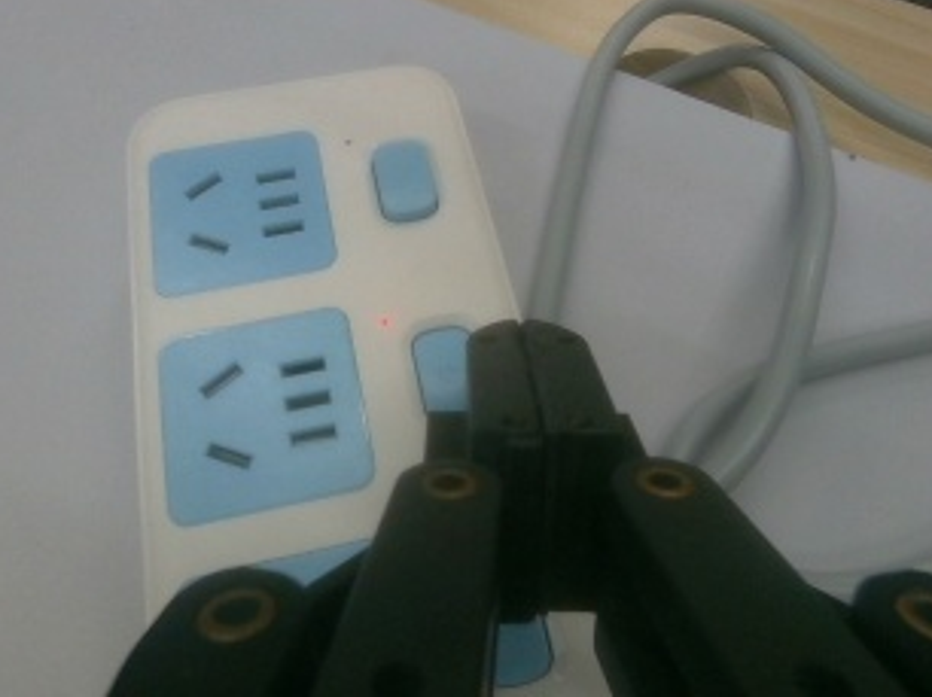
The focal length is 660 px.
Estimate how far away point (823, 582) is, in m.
0.124
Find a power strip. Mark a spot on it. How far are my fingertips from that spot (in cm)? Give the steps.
Where the fingertips would meet: pixel (514, 370), depth ~ 11.2 cm
Power strip: pixel (321, 275), depth ~ 12.6 cm
Ahead = object depth - fingertip depth = 12.6 - 11.2 = 1.4 cm
Right of the fingertips ~ -3.6 cm
Down from the fingertips ~ -1.7 cm
Distance = sqrt(ahead**2 + right**2 + down**2) = sqrt(1.4**2 + (-3.6)**2 + (-1.7)**2) = 4.2 cm
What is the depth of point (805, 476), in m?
0.144
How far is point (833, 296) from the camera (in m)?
0.162
